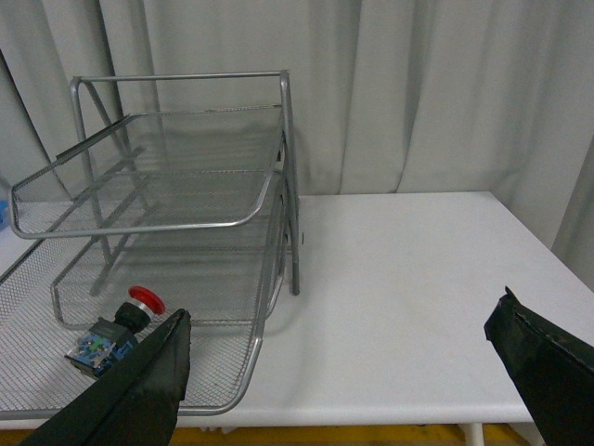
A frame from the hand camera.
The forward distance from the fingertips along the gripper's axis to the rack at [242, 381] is 94 millimetres.
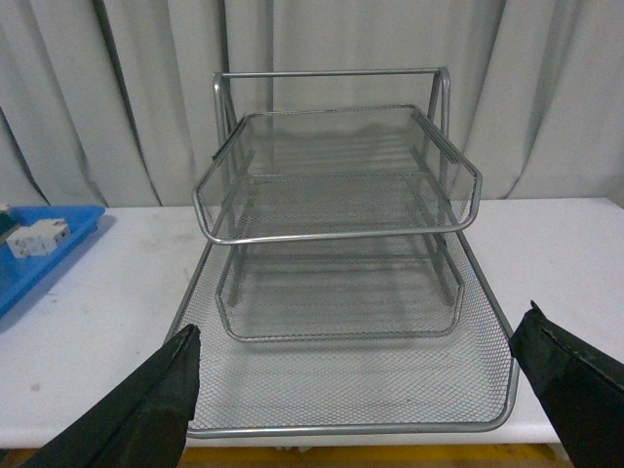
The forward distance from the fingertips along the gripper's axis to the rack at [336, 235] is 219 millimetres.
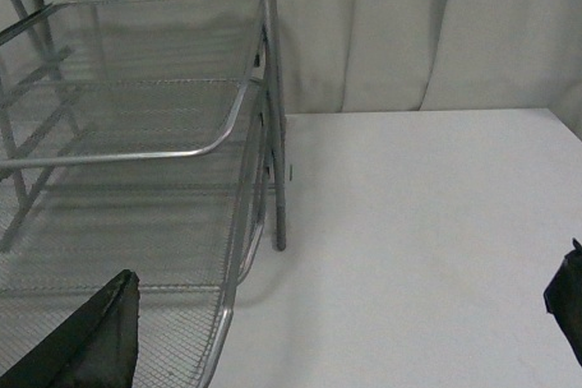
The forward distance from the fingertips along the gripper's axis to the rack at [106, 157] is 213 millimetres.
